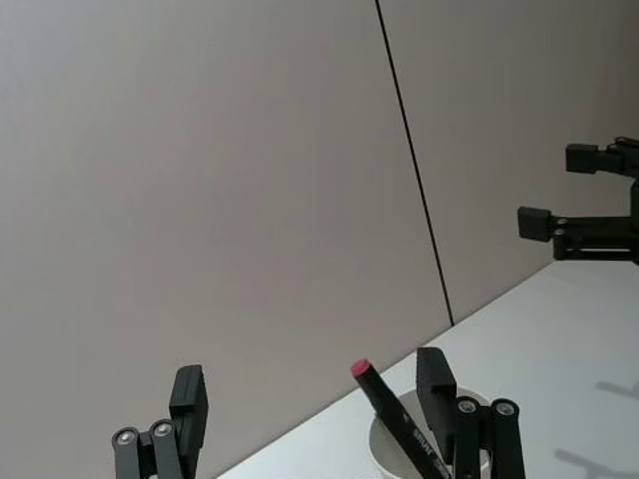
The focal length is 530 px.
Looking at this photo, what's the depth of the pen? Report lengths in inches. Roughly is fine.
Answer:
About 14 inches from the camera.
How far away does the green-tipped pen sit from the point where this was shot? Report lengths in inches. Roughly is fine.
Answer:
There isn't a green-tipped pen in this view.
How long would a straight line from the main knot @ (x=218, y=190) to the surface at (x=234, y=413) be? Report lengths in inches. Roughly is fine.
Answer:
The camera can't see the main knot from here.
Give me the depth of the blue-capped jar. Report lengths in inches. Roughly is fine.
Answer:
I don't see the blue-capped jar anywhere in the frame.
